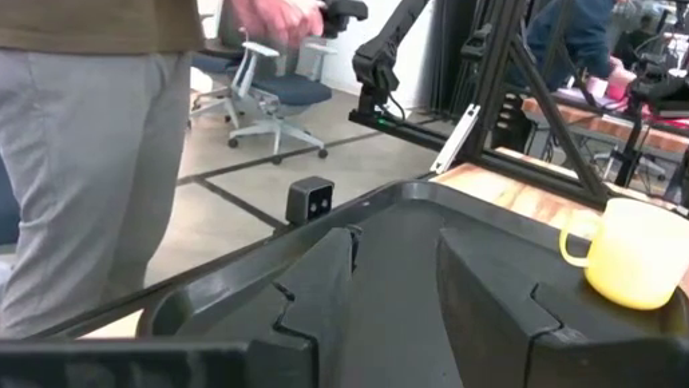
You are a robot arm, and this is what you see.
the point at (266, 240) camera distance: 41 cm
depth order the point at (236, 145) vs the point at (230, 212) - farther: The point at (236, 145)
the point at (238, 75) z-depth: 309 cm
